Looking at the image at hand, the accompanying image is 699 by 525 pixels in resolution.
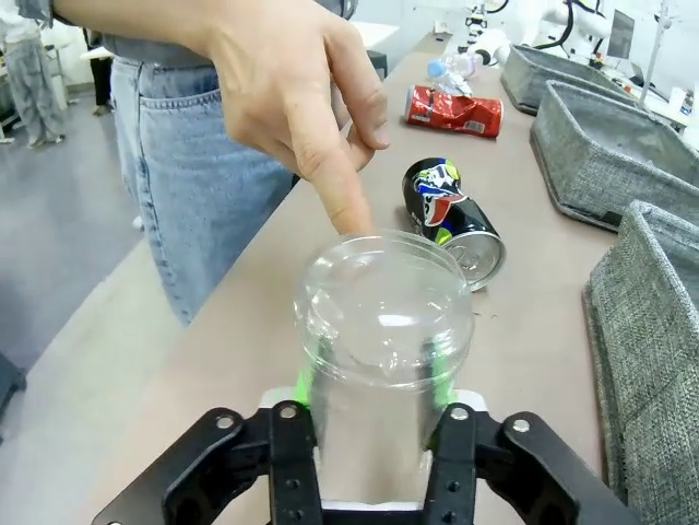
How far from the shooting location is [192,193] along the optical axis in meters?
0.433

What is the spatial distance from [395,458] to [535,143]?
496 mm

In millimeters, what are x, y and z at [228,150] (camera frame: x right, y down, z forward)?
(-141, -133, 421)

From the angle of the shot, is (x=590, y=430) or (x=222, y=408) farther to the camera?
(x=590, y=430)

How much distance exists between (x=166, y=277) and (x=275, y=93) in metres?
0.433

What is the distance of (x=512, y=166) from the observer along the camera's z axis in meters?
0.427

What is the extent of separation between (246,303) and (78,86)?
15.952 ft

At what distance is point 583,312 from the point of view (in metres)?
0.259

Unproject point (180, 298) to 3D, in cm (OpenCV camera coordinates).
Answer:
(-25.2, 4.4, 54.0)

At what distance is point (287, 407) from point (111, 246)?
6.097 feet

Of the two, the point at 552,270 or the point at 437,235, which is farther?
the point at 552,270

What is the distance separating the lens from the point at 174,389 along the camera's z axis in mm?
195

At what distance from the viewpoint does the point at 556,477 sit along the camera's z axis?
7.9 centimetres

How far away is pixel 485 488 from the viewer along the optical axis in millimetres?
165

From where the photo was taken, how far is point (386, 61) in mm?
3038

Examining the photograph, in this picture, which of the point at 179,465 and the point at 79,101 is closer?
the point at 179,465

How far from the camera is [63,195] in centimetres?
192.5

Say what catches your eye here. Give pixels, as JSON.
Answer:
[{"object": "clear plastic cup", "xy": [382, 318]}]
